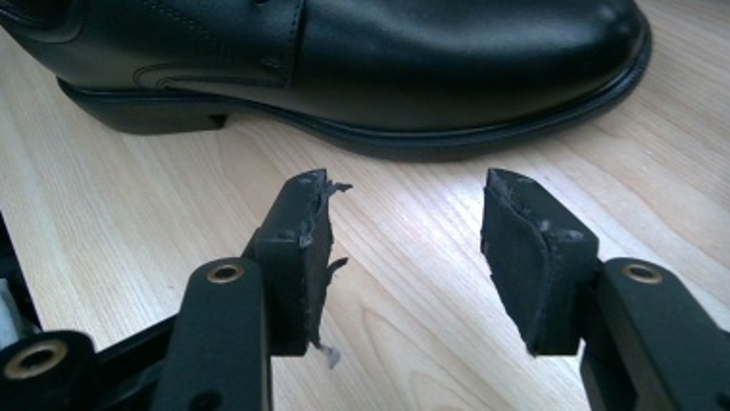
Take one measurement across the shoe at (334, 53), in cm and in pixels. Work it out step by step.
True span ≈ 25.8 cm
Edge pixels: (33, 53), (648, 53)
Span in pixels = 648 - 33 = 615 px
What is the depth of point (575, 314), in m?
0.07
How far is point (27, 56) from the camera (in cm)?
29.0
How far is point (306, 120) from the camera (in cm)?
18.9
